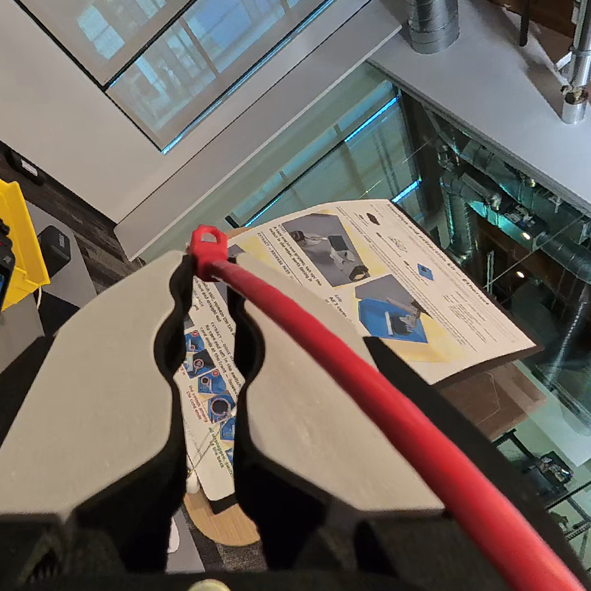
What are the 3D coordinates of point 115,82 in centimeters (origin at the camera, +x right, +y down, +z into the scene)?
(-124.6, -145.7, 300.2)

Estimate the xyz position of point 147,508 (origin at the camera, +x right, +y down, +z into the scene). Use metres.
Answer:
(-0.023, 0.032, 0.069)

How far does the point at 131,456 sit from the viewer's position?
2.69 inches

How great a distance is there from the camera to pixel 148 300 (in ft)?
0.33

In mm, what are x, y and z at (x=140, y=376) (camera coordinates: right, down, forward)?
(-29, 15, 82)

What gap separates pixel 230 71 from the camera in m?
3.49

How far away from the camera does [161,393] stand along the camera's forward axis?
0.262 feet

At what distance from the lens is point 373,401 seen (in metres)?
0.08

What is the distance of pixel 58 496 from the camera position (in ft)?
0.20

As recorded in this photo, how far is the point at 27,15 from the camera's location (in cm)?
239.9

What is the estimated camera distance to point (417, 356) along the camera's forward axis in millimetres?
526

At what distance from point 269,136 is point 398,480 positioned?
145.99 inches

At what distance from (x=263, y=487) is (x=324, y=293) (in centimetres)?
49.7

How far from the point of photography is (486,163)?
3980 mm
